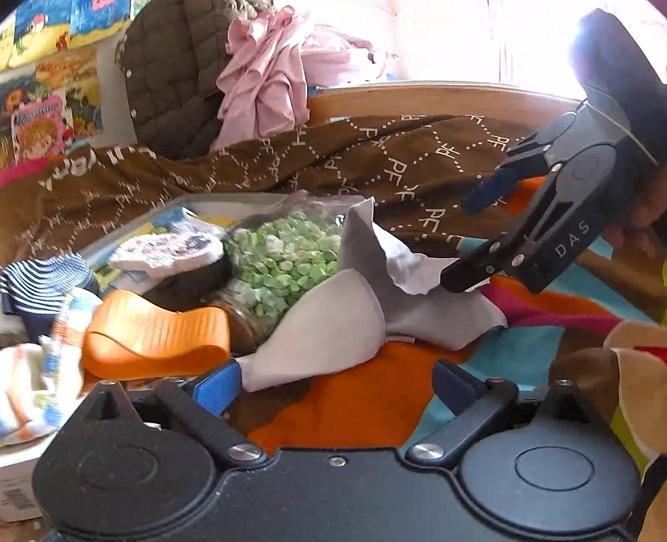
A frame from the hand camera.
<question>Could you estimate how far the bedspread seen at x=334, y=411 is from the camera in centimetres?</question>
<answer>Approx. 17.2 cm</answer>
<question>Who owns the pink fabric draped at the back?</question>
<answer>I can't tell from the photo.</answer>
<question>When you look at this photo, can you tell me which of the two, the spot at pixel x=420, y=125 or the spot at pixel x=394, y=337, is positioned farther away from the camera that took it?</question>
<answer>The spot at pixel x=420, y=125</answer>
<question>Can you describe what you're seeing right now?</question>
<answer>A bed with a brown and multicoloured cover holds a grey cloth, a clear container of green pieces, an orange curved object and other items, with a black gripper in front and another black gripper reaching in from the right.</answer>
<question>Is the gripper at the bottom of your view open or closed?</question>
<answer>Open</answer>
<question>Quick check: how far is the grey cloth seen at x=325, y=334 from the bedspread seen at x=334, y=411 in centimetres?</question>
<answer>Approx. 4.9 cm</answer>
